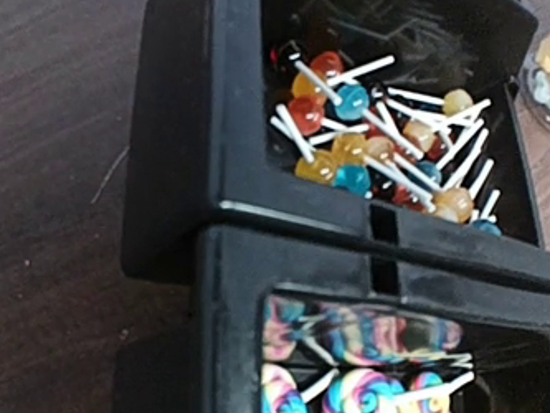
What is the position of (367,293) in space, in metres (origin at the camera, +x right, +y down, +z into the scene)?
(0.016, 0.015, 0.096)

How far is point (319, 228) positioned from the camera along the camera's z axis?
0.093m

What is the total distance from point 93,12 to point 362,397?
21.2cm

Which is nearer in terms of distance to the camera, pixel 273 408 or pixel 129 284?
pixel 273 408

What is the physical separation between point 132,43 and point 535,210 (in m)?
0.193

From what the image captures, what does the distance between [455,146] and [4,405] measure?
0.215m

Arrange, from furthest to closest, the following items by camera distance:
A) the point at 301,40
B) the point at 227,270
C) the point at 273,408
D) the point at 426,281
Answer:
the point at 301,40 → the point at 273,408 → the point at 426,281 → the point at 227,270

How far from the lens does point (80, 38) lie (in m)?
0.247

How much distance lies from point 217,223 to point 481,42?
17.1cm

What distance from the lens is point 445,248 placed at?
0.360 ft

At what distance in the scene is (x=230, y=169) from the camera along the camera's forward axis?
8.7 centimetres

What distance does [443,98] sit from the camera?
0.244 m

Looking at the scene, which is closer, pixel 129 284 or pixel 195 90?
pixel 195 90

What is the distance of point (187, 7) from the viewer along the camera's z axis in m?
0.121

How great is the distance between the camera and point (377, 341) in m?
0.128

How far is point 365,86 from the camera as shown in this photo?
8.95 inches

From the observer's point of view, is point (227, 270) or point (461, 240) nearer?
point (227, 270)

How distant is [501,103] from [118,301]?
18.5 cm

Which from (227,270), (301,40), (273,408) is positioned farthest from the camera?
(301,40)

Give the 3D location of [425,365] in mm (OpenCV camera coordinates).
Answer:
(50, 51, 173)

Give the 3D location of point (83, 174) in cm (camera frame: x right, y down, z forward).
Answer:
(-8.1, -1.5, 22.7)

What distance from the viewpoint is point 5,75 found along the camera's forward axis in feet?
0.763

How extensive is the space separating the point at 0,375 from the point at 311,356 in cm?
13.0
